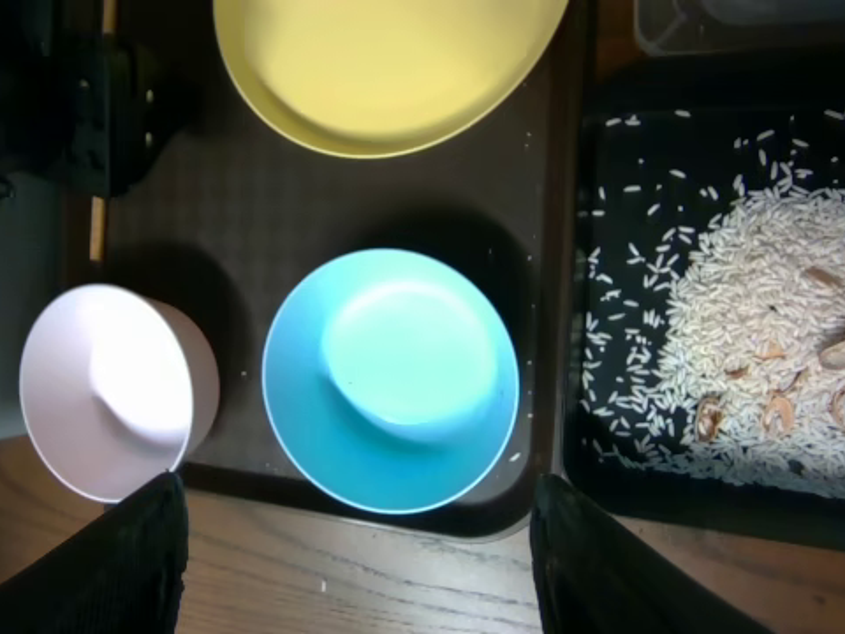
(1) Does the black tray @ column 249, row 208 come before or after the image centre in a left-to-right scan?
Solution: before
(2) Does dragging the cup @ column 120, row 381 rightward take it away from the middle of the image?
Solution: no
